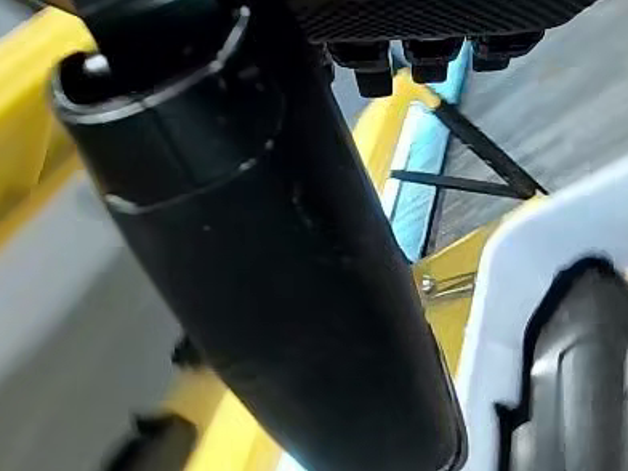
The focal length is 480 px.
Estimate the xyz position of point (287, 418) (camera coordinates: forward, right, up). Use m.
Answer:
(0.069, -0.003, -0.025)

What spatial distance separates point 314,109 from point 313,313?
0.081 ft

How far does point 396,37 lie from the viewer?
0.233 feet

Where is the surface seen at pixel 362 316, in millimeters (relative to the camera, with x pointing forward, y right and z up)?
(63, 6, -10)

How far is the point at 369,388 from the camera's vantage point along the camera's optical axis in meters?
0.068

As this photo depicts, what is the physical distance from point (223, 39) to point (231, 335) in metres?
0.034

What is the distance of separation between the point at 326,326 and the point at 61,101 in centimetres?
3.8

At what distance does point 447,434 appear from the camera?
0.255 feet

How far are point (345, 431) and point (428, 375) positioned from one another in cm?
1.4

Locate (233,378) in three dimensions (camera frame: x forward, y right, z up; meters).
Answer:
(0.066, -0.010, -0.018)

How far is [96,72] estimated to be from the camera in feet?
0.175

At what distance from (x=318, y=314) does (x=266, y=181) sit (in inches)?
0.74

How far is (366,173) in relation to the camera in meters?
0.065

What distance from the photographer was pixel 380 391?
0.224 feet

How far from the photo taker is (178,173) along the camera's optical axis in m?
0.050

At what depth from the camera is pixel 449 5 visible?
2.39 inches

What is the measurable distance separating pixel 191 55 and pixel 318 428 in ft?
0.168

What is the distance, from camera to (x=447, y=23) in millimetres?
66
